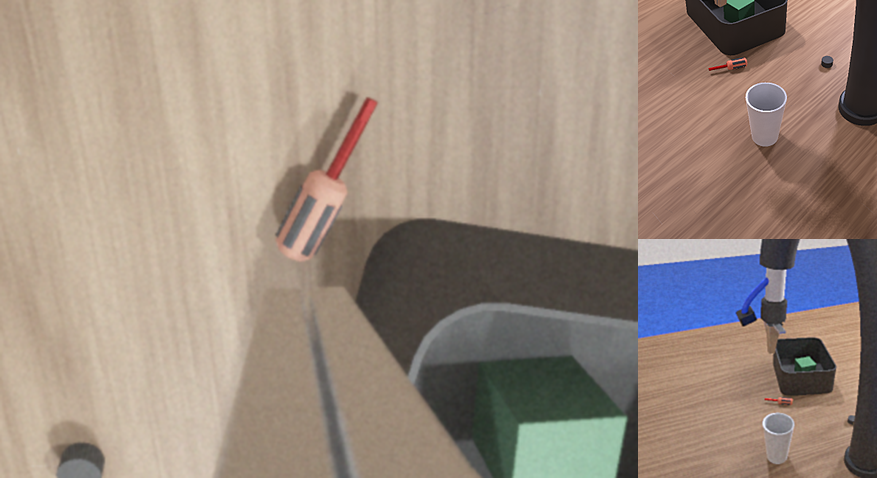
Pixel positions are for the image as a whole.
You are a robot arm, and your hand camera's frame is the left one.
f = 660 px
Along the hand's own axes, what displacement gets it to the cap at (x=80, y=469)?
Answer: left by 9.4 cm, then down by 20.3 cm, then forward by 17.8 cm
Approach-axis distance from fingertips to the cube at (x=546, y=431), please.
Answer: roughly 14.7 cm
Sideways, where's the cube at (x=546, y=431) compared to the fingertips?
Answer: right by 13.2 cm
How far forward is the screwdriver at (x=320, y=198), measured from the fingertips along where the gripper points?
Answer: roughly 17.9 cm
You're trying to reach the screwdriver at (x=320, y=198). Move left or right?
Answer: right
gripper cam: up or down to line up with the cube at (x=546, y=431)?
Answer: down
